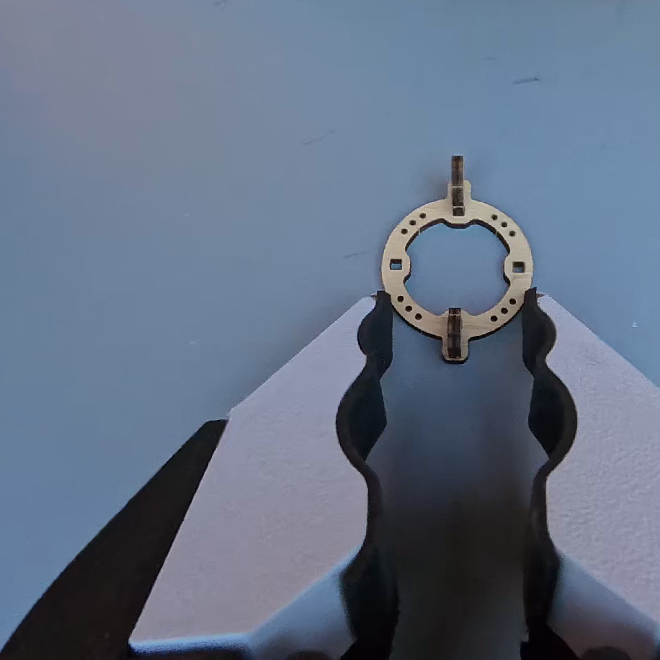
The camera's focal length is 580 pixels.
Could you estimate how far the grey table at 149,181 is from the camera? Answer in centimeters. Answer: Close to 18.2 cm.
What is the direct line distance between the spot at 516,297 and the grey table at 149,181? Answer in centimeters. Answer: The distance is about 10.9 cm.
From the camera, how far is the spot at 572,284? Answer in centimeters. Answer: Around 14.9 cm.
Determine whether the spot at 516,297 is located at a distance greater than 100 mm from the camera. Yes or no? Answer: yes
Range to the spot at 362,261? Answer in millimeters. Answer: Roughly 163 mm from the viewpoint.
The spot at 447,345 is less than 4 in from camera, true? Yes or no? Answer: no
